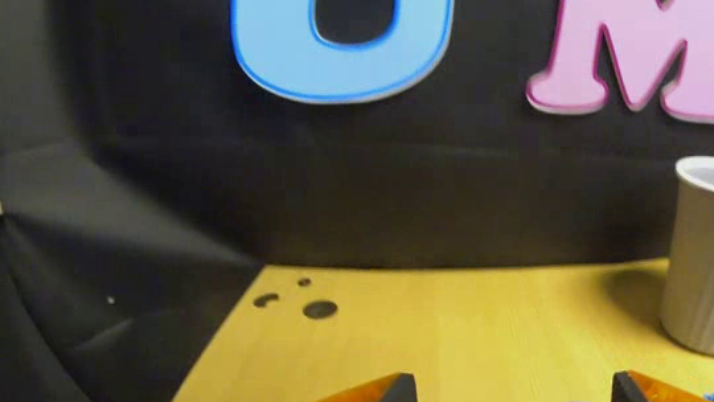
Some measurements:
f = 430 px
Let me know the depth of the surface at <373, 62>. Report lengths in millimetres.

478

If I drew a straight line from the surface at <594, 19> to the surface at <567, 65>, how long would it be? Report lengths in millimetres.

78

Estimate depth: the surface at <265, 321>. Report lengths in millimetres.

568

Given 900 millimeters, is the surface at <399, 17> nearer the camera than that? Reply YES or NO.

YES

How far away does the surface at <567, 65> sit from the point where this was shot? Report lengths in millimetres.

445

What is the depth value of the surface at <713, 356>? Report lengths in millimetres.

361

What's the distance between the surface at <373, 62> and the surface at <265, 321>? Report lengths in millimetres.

408

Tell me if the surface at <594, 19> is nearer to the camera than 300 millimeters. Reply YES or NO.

NO

